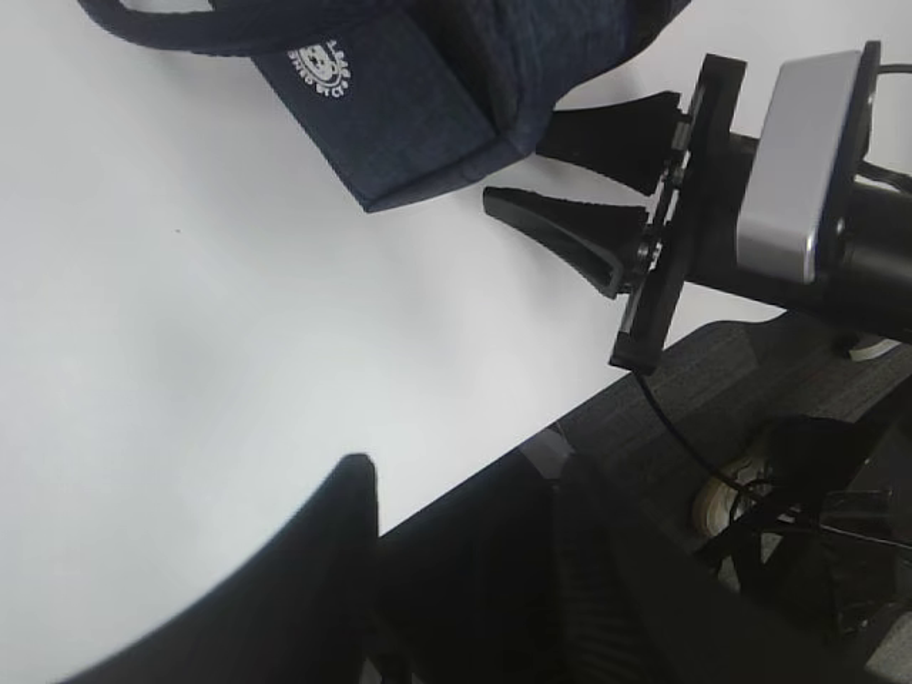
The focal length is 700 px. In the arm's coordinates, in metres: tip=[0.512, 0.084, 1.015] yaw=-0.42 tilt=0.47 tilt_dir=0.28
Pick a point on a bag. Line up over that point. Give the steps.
Bag: pixel (422, 96)
Going straight down, the gripper lands at: (283, 347)
Offset right in the picture: about 0.034 m
Offset up in the picture: about 0.101 m
Picture right, in the arm's axes = (cos(yaw), sin(yaw)) = (cos(-0.42), sin(-0.42)) = (0.913, -0.408)
Picture up, in the arm's axes = (-sin(yaw), cos(yaw)) = (0.408, 0.913)
Move = offset right * picture right + offset up * picture up = 0.034 * (0.913, -0.408) + 0.101 * (0.408, 0.913) = (0.072, 0.078) m
Target = tip + move = (0.512, 0.084) + (0.072, 0.078) = (0.584, 0.162) m
Length of the move = sqrt(0.072^2 + 0.078^2) = 0.106 m
Lined up before moving (within 0.02 m)? 0.106 >= 0.02, so no
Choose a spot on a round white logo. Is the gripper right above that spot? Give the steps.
Round white logo: pixel (321, 64)
Going straight down, the gripper lands at: (283, 347)
Offset right in the picture: about 0.007 m
Offset up in the picture: about 0.120 m
Picture right, in the arm's axes = (cos(yaw), sin(yaw)) = (cos(-0.42), sin(-0.42)) = (0.913, -0.408)
Picture up, in the arm's axes = (-sin(yaw), cos(yaw)) = (0.408, 0.913)
Move = offset right * picture right + offset up * picture up = 0.007 * (0.913, -0.408) + 0.120 * (0.408, 0.913) = (0.055, 0.107) m
Target = tip + move = (0.512, 0.084) + (0.055, 0.107) = (0.567, 0.191) m
Length of the move = sqrt(0.055^2 + 0.107^2) = 0.120 m
Lined up (within 0.02 m)? 0.120 >= 0.02, so no
